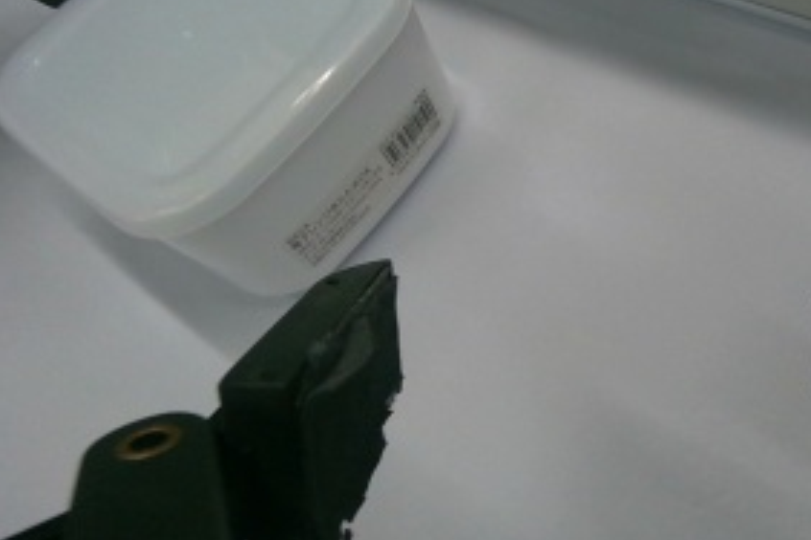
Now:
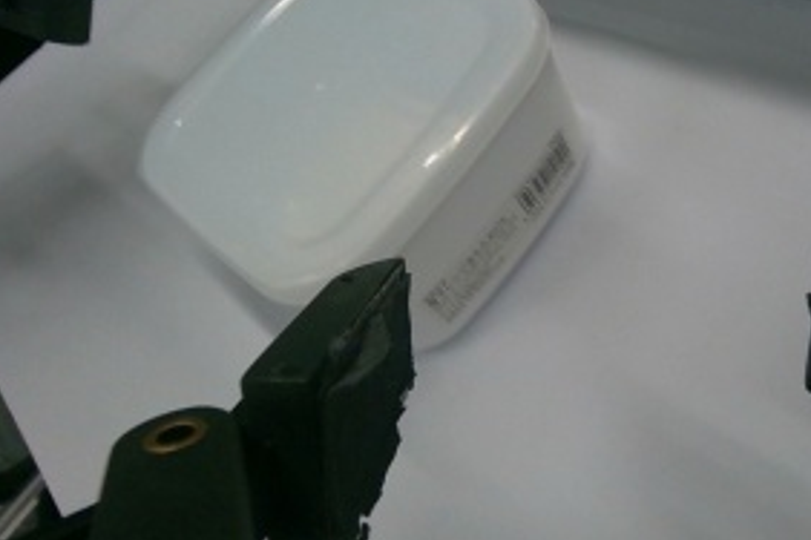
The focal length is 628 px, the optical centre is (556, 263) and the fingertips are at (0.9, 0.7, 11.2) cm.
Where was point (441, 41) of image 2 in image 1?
out of view
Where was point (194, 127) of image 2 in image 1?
[52, 67]
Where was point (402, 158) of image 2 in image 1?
[263, 104]
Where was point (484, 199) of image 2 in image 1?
[347, 148]
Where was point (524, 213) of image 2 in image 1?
[390, 167]
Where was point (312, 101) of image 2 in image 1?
[175, 49]
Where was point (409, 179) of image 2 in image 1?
[269, 122]
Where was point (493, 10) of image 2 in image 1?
out of view
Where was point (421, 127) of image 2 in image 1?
[282, 77]
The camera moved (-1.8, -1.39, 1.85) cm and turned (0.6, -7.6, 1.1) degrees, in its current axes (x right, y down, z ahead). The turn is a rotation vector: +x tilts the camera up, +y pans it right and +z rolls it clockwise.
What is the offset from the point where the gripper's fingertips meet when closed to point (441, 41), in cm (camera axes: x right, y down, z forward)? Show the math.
In image 1: out of view, so can't triangulate
Estimated depth ≈ 18.2 cm
Right of the camera = (x - centre x) · depth / focal length = (441 - 556) · 18.2 / 628 = -3.3 cm
Down from the camera = (y - centre y) · depth / focal length = (41 - 263) · 18.2 / 628 = -6.4 cm
From the fingertips = (right, down, depth) - fingertips = (-3.3, -6.4, 18.2) - (0.9, 0.7, 11.2) = (-4.2, -7.1, 7.0) cm
Between the fingers? no
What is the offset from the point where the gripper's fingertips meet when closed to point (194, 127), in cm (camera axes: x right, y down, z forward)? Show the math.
In image 1: (52, 67)
Lens distortion: small
Corrected for the turn = (52, 67) rotated by (-0.6, 7.6, -1.1) degrees = (174, 99)
Disparity in y = 99 - 127 = -28 px
Pixels from centre = 99 - 263 = -164 px
Depth = (focal length · move down - pixels from centre · move ahead) / disparity = (628 · (-1.39) - (-164) · 1.85) / (-28) = (-872.92 - (-303.4)) / (-28) = -569.52 / (-28) = 20.3 cm
Right of the camera ≈ -11.8 cm
Down from the camera ≈ -4.5 cm
From the fingertips = (right, down, depth) - fingertips = (-11.8, -4.5, 20.3) - (0.9, 0.7, 11.2) = (-12.7, -5.2, 9.1) cm
Between the fingers? no
